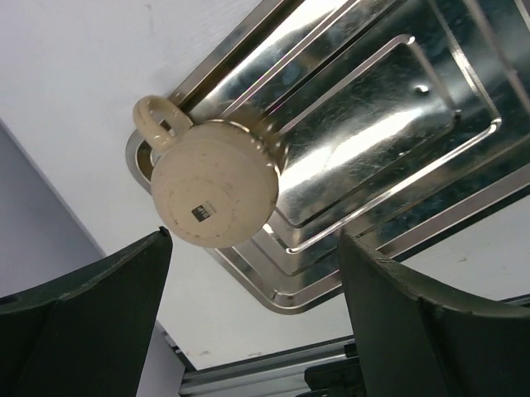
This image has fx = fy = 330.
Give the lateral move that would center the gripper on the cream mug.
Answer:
It's 0.029 m left.
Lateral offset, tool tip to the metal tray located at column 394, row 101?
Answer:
0.110 m right.
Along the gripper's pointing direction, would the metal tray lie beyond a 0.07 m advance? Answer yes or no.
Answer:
yes
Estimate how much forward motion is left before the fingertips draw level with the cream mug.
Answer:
0.070 m more.
